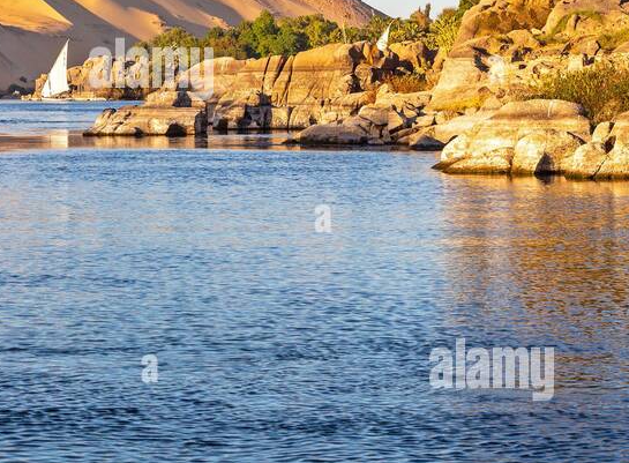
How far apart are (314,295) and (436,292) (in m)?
1.44

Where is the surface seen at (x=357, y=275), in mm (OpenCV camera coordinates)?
(543, 563, 19164)

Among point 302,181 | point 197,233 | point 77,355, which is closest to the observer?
point 77,355

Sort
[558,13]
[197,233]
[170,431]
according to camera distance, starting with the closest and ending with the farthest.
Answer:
[170,431] → [197,233] → [558,13]

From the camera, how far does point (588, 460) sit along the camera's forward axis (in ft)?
31.8

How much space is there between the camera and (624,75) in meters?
49.7

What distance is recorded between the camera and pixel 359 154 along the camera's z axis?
5358cm

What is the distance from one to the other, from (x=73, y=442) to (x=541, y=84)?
1809 inches

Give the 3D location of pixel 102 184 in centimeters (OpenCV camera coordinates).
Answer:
(-551, -121, 3760)

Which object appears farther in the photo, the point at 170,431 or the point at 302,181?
the point at 302,181

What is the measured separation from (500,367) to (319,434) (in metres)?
3.03

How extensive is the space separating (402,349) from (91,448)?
4697 mm

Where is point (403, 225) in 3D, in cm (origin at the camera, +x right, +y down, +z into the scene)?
(153, -11, 2582)

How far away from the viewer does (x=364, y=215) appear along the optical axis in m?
28.0

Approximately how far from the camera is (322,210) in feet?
95.2

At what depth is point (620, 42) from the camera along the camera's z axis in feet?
189

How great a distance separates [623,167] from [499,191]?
4788mm

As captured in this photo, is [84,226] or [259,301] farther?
[84,226]

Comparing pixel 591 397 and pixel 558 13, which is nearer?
pixel 591 397

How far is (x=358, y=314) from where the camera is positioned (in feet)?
51.9

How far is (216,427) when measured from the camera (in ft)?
33.9

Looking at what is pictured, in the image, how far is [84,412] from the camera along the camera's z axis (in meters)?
10.7

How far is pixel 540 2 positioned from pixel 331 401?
62890 millimetres
